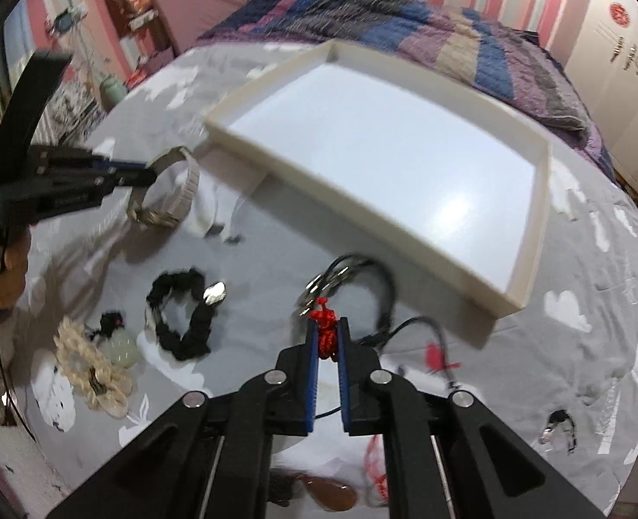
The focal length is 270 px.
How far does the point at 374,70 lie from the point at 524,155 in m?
0.227

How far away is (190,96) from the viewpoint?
0.992 feet

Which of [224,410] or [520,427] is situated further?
[520,427]

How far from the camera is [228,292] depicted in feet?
0.630

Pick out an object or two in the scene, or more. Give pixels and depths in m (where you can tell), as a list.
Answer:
- shallow white tray (529, 275): 0.157 m
- cream scrunchie (96, 374)
- black scrunchie (182, 318): 0.185 m
- black braided leather bracelet (368, 275)
- brown stone pendant (330, 498)
- pale jade pendant (122, 348): 0.171 m

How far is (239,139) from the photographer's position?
8.28 inches

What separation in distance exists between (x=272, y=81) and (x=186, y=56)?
0.320m

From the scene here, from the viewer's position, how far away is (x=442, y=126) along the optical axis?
0.836ft

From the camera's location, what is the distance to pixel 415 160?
9.22 inches

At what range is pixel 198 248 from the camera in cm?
20.7

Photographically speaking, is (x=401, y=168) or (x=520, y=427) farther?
(x=401, y=168)

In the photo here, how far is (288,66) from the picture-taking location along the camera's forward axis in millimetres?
268

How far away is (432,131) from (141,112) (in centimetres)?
41.8

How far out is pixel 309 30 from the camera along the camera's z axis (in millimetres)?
860

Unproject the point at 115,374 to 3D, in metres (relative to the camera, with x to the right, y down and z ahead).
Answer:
(-0.163, 0.092, 0.151)

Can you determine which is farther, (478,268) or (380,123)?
(380,123)

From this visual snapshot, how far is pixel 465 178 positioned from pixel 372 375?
23.0 centimetres

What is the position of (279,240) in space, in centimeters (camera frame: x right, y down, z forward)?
(-3.1, -1.5, 20.7)
